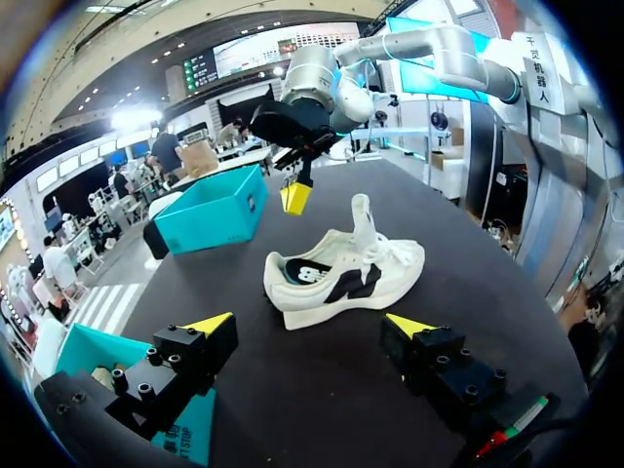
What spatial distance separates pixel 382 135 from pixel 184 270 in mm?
2399

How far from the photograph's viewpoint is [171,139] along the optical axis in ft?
8.035

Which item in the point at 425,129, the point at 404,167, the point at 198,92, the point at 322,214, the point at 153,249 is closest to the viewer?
the point at 322,214

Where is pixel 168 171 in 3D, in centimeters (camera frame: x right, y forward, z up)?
(-223.5, 256.3, 106.9)

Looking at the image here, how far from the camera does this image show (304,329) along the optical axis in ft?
1.023

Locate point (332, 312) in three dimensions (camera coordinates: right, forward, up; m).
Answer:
(0.036, 0.307, -0.115)

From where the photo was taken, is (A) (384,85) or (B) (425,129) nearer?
(B) (425,129)

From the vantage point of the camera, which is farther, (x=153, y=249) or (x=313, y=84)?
(x=153, y=249)

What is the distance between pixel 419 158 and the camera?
142.59 inches

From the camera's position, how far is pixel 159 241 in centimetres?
126.5

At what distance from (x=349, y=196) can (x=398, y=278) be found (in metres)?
0.468

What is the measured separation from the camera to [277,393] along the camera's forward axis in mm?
223

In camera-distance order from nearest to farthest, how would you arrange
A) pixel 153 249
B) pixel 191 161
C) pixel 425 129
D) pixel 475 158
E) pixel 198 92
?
pixel 153 249
pixel 475 158
pixel 191 161
pixel 425 129
pixel 198 92

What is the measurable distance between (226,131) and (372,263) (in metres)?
4.476

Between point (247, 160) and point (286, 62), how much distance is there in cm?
495.9

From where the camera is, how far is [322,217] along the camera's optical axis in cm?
60.9

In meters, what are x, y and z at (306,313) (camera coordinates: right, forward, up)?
(-0.005, 0.307, -0.116)

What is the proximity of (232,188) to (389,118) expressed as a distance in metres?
5.308

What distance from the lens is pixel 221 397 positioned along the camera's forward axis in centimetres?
21.6

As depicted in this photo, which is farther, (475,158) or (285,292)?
(475,158)

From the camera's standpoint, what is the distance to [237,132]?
3.747 meters

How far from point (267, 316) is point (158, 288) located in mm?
360

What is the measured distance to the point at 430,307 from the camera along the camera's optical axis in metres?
0.292
